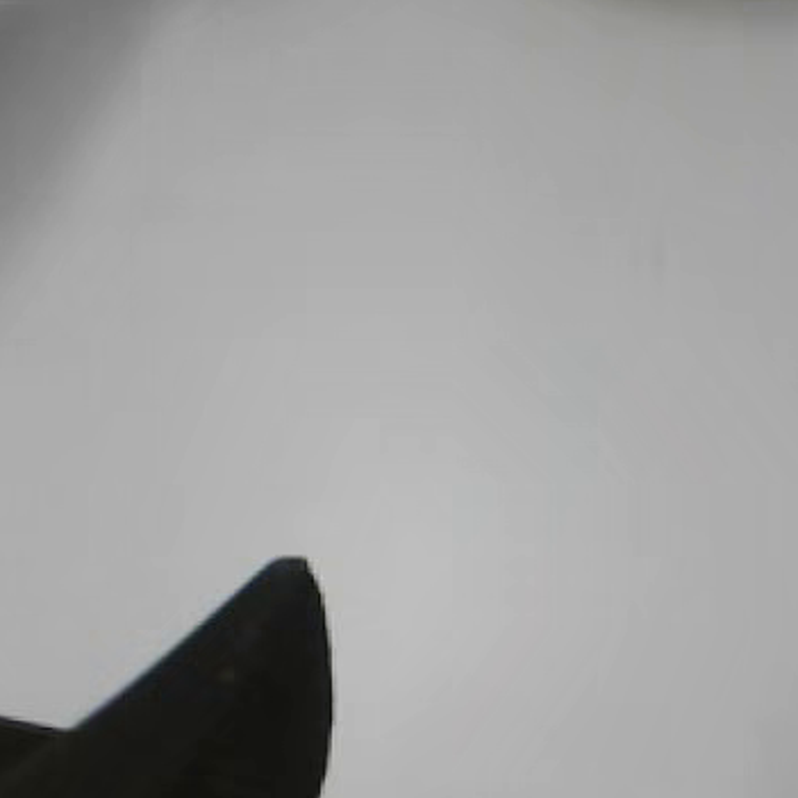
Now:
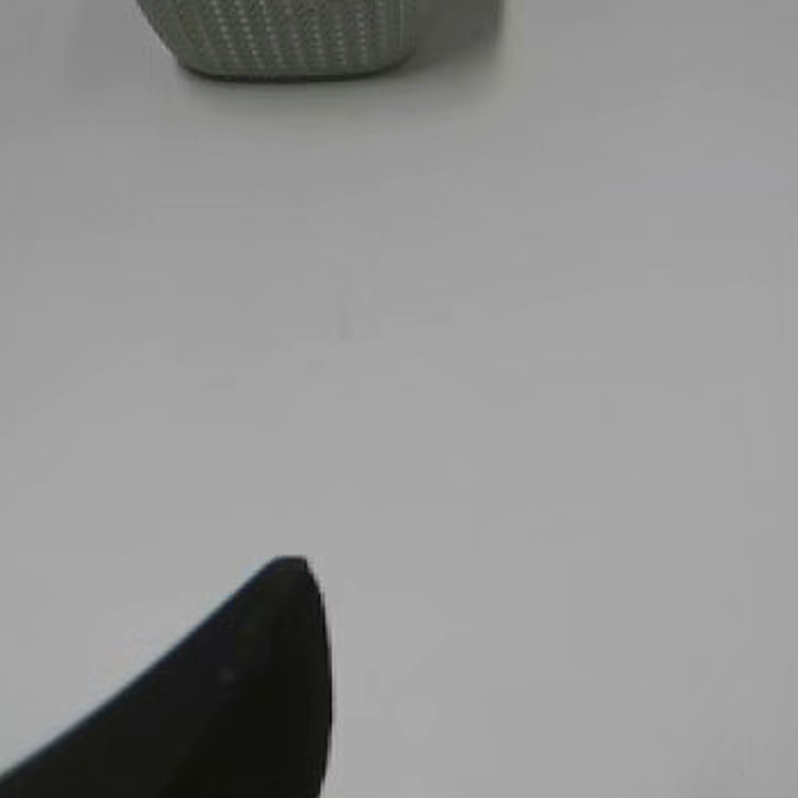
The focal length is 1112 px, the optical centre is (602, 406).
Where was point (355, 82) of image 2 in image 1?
out of view
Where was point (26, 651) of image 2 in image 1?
[315, 517]
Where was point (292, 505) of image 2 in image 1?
[574, 433]
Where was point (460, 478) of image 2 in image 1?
[743, 445]
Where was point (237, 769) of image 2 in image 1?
on the gripper
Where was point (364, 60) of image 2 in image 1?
out of view
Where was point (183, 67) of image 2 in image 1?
out of view
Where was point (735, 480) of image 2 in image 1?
out of view
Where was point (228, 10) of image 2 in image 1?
out of view
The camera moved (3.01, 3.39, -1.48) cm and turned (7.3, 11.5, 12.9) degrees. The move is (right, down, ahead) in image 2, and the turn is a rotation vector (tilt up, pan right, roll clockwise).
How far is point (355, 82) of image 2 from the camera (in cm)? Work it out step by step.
Match in image 1: out of view, so can't triangulate
Depth by eye ≈ 53.0 cm
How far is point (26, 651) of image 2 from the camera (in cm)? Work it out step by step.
Match in image 1: (315, 517)
Lens distortion: small
With the camera's turn undone = (315, 517) rotated by (-7.3, -11.5, -12.9) degrees = (104, 771)
Parallax in y = 771 - 651 = 120 px
Pixels from centre = 771 - 406 = 365 px
Depth = (focal length × move down - pixels from centre × move ahead) / parallax = (1112 × 3.39 - 365 × (-1.48)) / 120 = (3769.68 - (-540.2)) / 120 = 4309.88 / 120 = 35.9 cm
